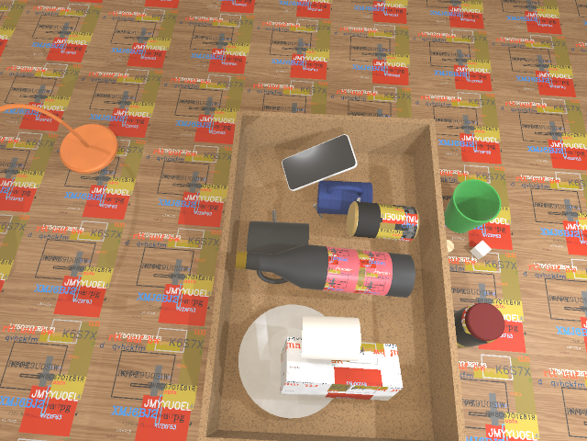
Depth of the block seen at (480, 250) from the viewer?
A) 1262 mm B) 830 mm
B
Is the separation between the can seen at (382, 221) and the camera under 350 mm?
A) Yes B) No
B
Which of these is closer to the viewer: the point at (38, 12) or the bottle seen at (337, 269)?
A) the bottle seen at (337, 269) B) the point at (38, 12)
A
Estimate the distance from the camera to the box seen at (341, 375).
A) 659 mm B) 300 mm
A
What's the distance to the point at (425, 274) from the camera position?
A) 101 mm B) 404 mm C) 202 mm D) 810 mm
D
